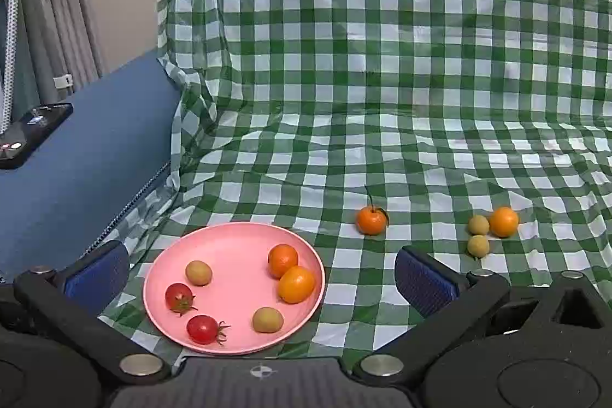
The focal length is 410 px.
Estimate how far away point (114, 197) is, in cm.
52.3
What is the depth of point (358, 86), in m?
0.732
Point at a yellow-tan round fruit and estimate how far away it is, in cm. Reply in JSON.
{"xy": [478, 247], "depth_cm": 42.3}
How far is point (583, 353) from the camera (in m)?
0.047
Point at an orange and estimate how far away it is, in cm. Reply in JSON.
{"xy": [295, 286], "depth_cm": 40.4}
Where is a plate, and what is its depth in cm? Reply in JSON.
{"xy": [235, 249], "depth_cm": 49.1}
